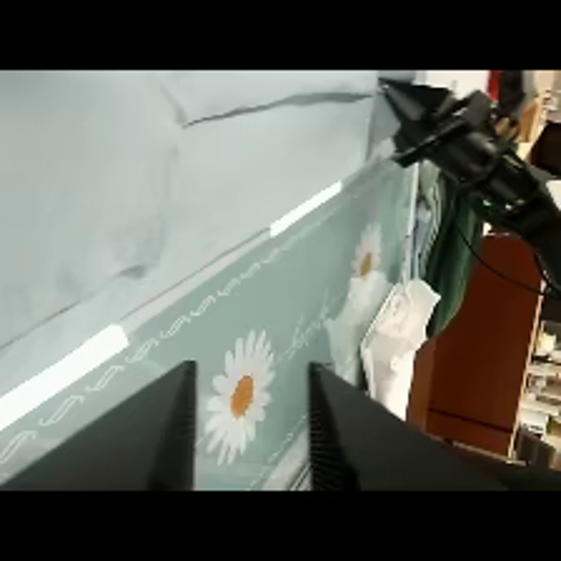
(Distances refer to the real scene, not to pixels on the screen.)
Going straight from the spot at (171, 121) to the spot at (259, 334) covers 229 mm.
The real-world distance between the spot at (286, 329) and the spot at (414, 311) is approximately 374 mm.
Between the spot at (194, 98) and the spot at (414, 311), the one that lies farther from the camera is the spot at (414, 311).
